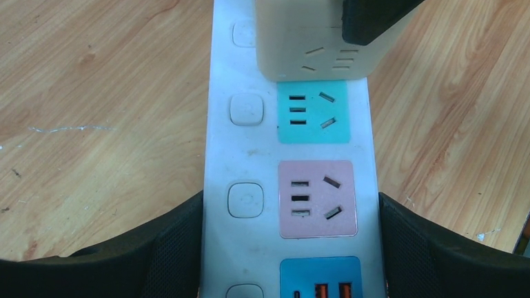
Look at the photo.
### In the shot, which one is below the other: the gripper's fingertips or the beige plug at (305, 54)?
The gripper's fingertips appear below the beige plug at (305, 54) in the shot.

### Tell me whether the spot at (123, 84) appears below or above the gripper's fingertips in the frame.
In the frame, the spot at (123, 84) is above the gripper's fingertips.

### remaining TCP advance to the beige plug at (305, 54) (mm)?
It's 28 mm.

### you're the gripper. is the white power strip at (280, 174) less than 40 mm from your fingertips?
Yes.

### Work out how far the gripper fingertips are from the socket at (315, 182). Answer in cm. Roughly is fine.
2 cm away.

